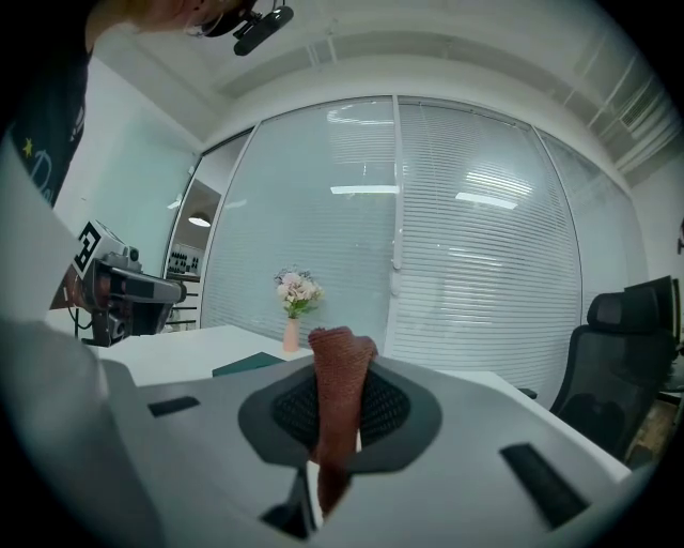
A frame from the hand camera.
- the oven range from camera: Not in this picture.
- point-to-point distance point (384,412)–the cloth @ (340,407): 2.4 cm.
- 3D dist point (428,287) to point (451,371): 34.1 cm.
